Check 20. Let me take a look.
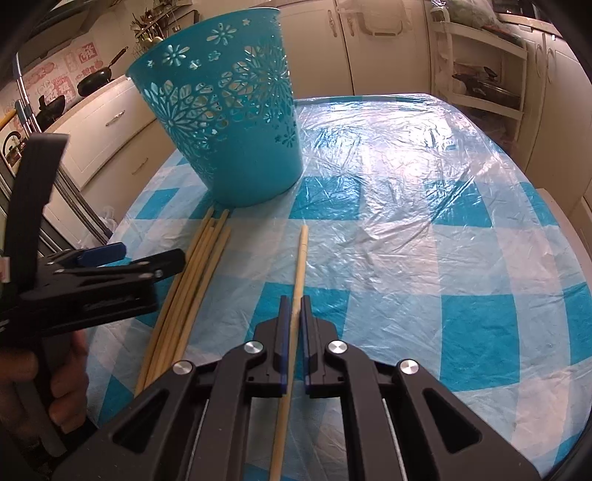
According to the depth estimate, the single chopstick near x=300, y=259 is 15.5 cm from the camera.
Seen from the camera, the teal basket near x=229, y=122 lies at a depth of 13.6 cm.
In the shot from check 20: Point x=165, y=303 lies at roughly 15.2 cm from the camera.
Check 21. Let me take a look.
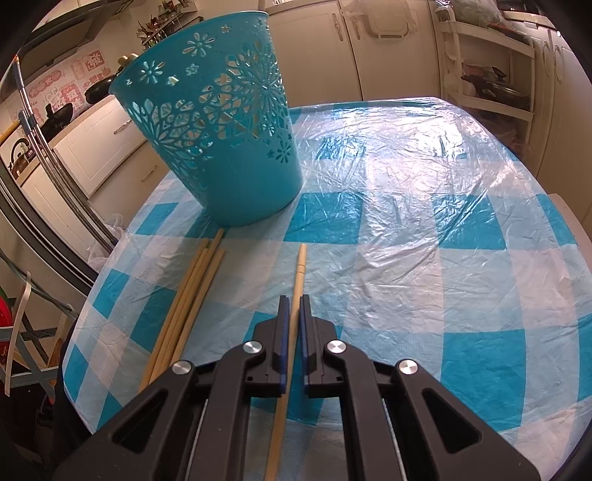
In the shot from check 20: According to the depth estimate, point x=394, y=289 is 12.5 cm from the camera.
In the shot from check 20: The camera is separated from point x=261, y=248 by 17.0 cm.
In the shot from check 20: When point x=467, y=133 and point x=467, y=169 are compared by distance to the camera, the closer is point x=467, y=169.
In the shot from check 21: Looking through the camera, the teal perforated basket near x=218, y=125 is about 12.2 cm away.
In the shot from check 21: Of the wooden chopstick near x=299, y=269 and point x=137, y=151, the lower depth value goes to the wooden chopstick near x=299, y=269.
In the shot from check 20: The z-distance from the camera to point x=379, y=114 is 26.4 cm.
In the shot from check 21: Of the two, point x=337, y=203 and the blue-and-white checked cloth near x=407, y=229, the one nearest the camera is the blue-and-white checked cloth near x=407, y=229.
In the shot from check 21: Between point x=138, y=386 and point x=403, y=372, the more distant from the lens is point x=138, y=386.
